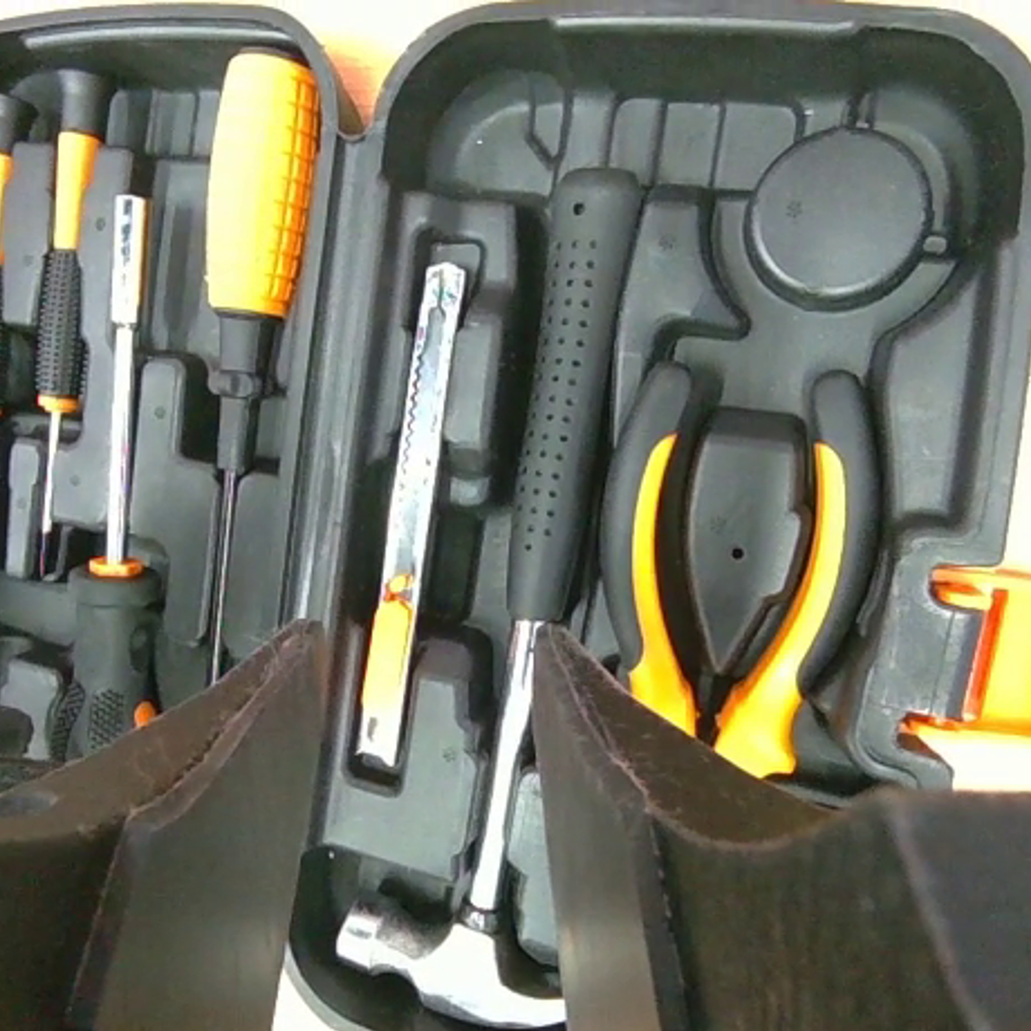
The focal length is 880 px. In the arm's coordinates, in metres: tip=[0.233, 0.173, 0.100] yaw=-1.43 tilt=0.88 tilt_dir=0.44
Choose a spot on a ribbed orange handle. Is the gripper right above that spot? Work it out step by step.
Ribbed orange handle: at (270, 113)
Going straight down, the gripper lands at: (529, 603)
Gap right in the picture ~ -0.063 m
Gap up in the picture ~ 0.121 m
Picture right, in the arm's axes = (cos(yaw), sin(yaw)) = (cos(-1.43), sin(-1.43)) = (0.140, -0.990)
Picture up, in the arm's axes = (-sin(yaw), cos(yaw)) = (0.990, 0.140)
Move = gap right * picture right + gap up * picture up = -0.063 * (0.140, -0.990) + 0.121 * (0.990, 0.140) = (0.111, 0.079) m
Goal = tip + move = (0.233, 0.173) + (0.111, 0.079) = (0.344, 0.252) m
Length of the move = sqrt(0.111**2 + 0.079**2) = 0.136 m
Lined up (within 0.02 m)? 0.136 >= 0.02, so no
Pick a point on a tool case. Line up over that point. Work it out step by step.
Tool case: at (837, 162)
Going straight down, the gripper lands at: (529, 603)
Gap right in the picture ~ 0.068 m
Gap up in the picture ~ 0.097 m
Picture right, in the arm's axes = (cos(yaw), sin(yaw)) = (cos(-1.43), sin(-1.43)) = (0.140, -0.990)
Picture up, in the arm's axes = (-sin(yaw), cos(yaw)) = (0.990, 0.140)
Move = gap right * picture right + gap up * picture up = 0.068 * (0.140, -0.990) + 0.097 * (0.990, 0.140) = (0.106, -0.054) m
Goal = tip + move = (0.233, 0.173) + (0.106, -0.054) = (0.339, 0.119) m
Length of the move = sqrt(0.106**2 + (-0.054)**2) = 0.119 m
Lined up already (within 0.02 m)? 0.119 >= 0.02, so no
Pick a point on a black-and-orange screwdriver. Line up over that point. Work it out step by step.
Black-and-orange screwdriver: at (5, 113)
Going straight down, the gripper lands at: (529, 603)
Gap right in the picture ~ -0.154 m
Gap up in the picture ~ 0.137 m
Picture right, in the arm's axes = (cos(yaw), sin(yaw)) = (cos(-1.43), sin(-1.43)) = (0.140, -0.990)
Picture up, in the arm's axes = (-sin(yaw), cos(yaw)) = (0.990, 0.140)
Move = gap right * picture right + gap up * picture up = -0.154 * (0.140, -0.990) + 0.137 * (0.990, 0.140) = (0.114, 0.172) m
Goal = tip + move = (0.233, 0.173) + (0.114, 0.172) = (0.347, 0.345) m
Length of the move = sqrt(0.114**2 + 0.172**2) = 0.206 m
Lined up already (within 0.02 m)? 0.206 >= 0.02, so no
